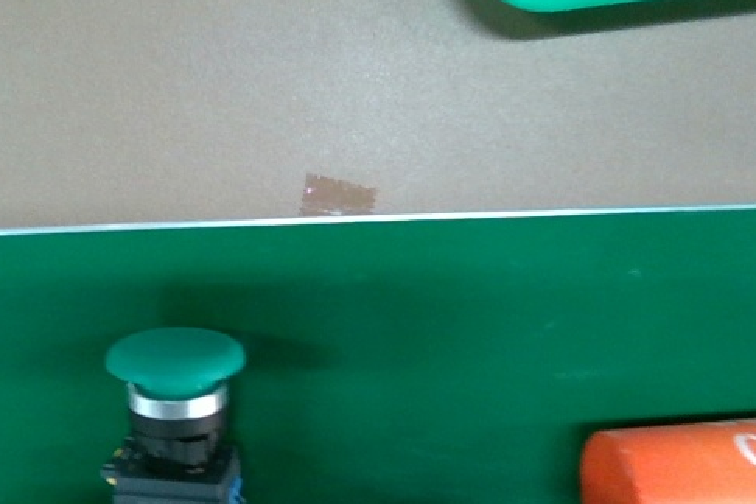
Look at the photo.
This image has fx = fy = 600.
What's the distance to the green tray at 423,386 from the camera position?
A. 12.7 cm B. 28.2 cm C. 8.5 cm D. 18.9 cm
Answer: D
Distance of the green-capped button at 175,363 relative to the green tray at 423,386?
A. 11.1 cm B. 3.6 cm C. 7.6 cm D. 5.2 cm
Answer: C
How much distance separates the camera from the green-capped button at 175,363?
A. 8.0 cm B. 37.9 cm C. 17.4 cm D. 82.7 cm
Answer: C
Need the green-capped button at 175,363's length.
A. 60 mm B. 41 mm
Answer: B
